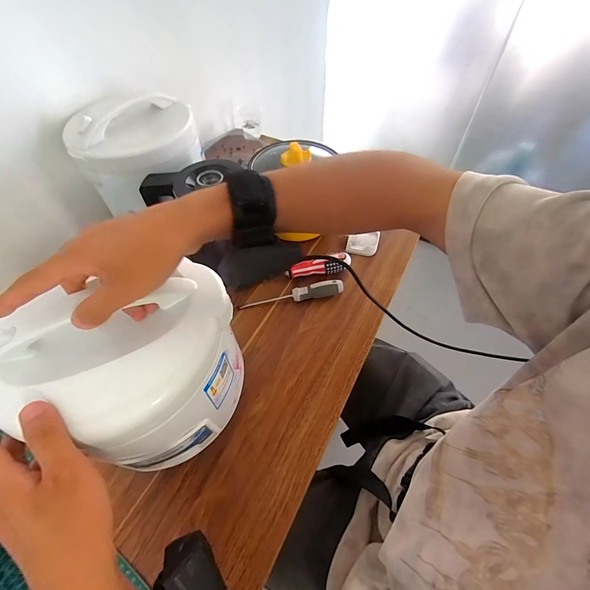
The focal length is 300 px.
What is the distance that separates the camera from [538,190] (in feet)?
0.828

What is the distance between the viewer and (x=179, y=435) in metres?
0.302

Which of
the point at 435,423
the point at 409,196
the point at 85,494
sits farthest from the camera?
the point at 435,423

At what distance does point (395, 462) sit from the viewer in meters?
0.480

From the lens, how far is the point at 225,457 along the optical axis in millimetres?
398

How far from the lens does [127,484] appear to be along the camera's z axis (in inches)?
15.13

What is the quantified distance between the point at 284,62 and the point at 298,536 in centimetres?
155.1

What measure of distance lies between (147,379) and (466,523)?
11.82 inches

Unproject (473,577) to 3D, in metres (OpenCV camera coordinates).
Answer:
(0.128, 0.203, 0.216)

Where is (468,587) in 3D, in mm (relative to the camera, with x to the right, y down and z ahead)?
(124, 209, 215)

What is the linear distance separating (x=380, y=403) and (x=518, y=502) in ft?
1.079

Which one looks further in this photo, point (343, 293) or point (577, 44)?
point (577, 44)

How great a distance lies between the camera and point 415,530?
0.300 meters

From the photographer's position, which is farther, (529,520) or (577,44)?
(577,44)

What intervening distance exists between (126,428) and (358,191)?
0.934ft

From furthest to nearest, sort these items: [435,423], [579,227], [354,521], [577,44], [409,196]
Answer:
[577,44], [435,423], [354,521], [409,196], [579,227]

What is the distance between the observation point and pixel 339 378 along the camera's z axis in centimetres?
45.5

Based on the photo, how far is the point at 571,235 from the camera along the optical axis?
0.225 m

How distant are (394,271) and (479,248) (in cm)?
30.4

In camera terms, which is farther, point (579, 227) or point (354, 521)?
point (354, 521)

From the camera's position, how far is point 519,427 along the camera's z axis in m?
0.247

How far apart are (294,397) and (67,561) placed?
29.5cm

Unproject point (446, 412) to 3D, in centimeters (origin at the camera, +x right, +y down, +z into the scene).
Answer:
(26.8, 20.8, 53.2)
